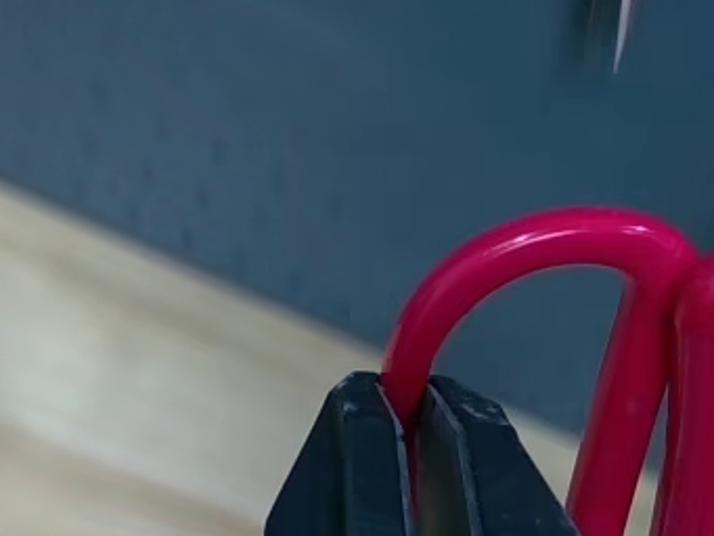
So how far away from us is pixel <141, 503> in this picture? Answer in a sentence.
Pixel <141, 503> sits 11.1 in from the camera.
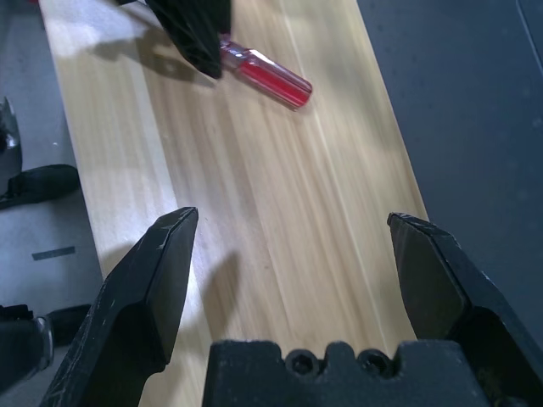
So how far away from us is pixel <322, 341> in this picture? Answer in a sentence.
Pixel <322, 341> sits 9.8 in from the camera.
